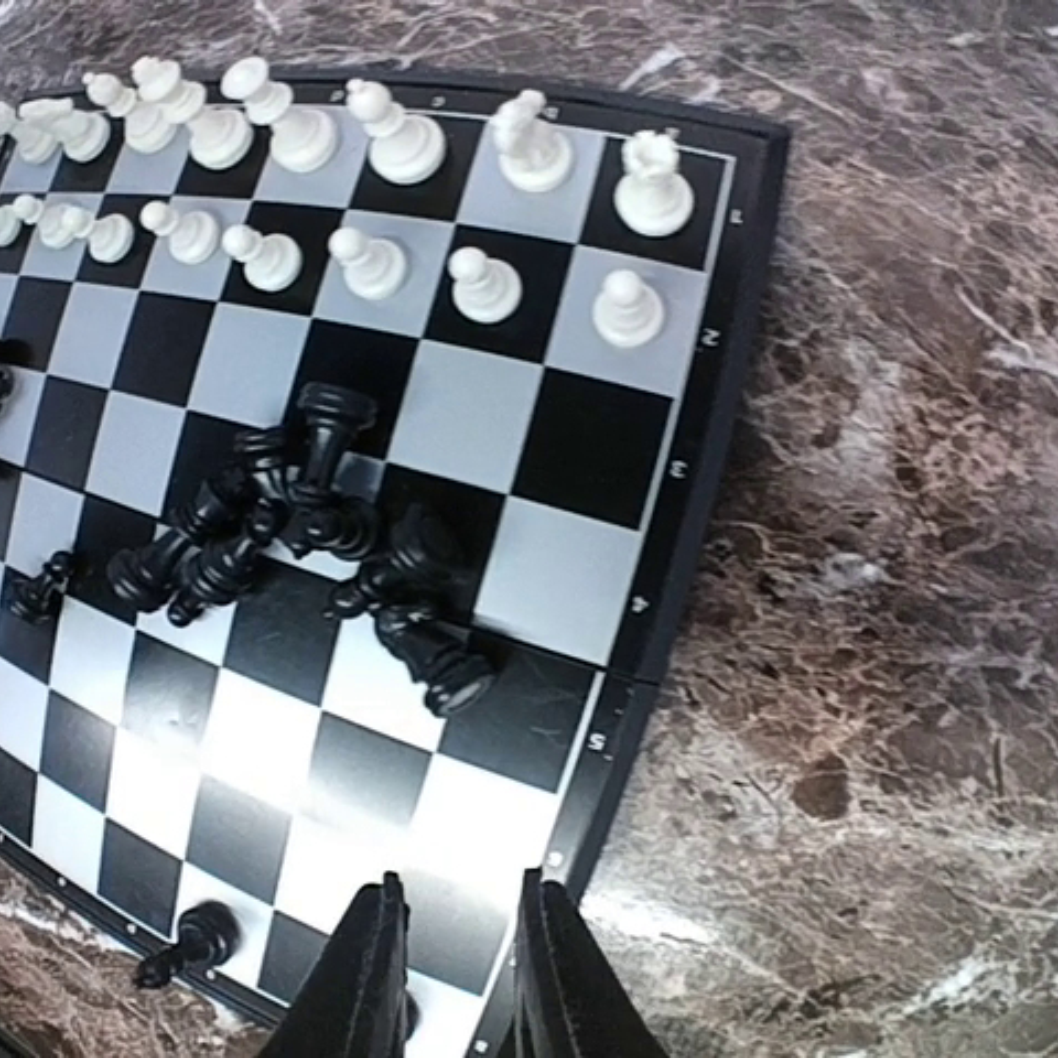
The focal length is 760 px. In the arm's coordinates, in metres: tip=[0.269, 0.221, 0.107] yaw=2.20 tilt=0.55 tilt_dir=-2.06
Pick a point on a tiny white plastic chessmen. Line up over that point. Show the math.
Tiny white plastic chessmen: pixel (369, 254)
Spot straight below the gripper: (552, 766)
Error right in the image ≈ -0.039 m
Error up in the image ≈ 0.121 m
Image right, in the arm's axes = (cos(yaw), sin(yaw)) = (cos(2.20), sin(2.20)) = (-0.589, 0.808)
Image up, in the arm's axes = (-sin(yaw), cos(yaw)) = (-0.808, -0.589)
Move = error right * image right + error up * image up = -0.039 * (-0.589, 0.808) + 0.121 * (-0.808, -0.589) = (-0.075, -0.103) m
New position = tip + move = (0.269, 0.221) + (-0.075, -0.103) = (0.194, 0.118) m
Length of the move = sqrt((-0.075)^2 + (-0.103)^2) = 0.127 m
Lined up already (within 0.02 m)? 0.127 >= 0.02, so no
